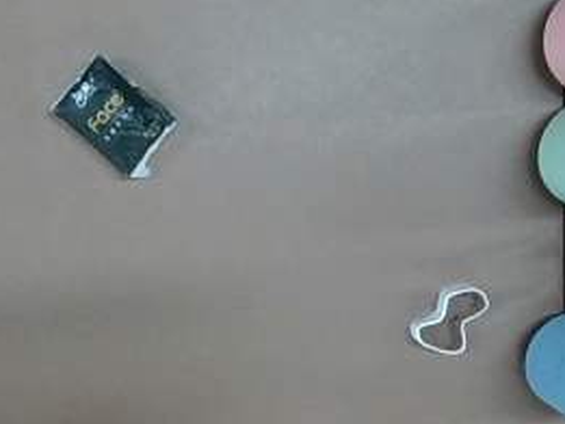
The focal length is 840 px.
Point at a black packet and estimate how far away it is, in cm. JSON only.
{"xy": [113, 124], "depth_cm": 60.5}
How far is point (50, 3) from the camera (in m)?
0.603
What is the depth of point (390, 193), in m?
0.630
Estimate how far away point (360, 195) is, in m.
0.631
